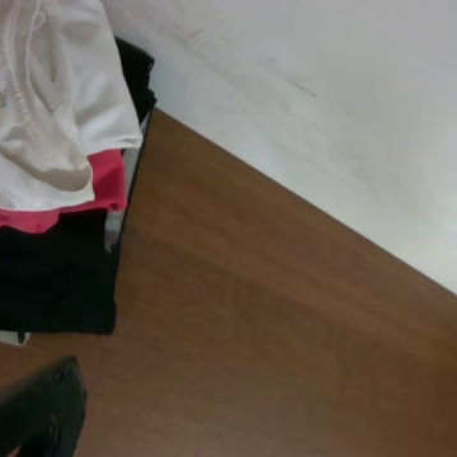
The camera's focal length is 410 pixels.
In order to align with the white cloth located at [4, 97], should the arm translate left or right?
A: right
B: left
B: left
Whether the dark cloth located at [10, 279] is to the gripper's right.
A: No
B: Yes
A: No
How far should the end effector advance along its axis to be level with the white cloth located at [4, 97]?
A: 318 mm
B: 225 mm
B: 225 mm
Would the dark cloth located at [10, 279] remain out ahead of the end effector after it moves 300 mm forward?
A: No
B: Yes
A: No
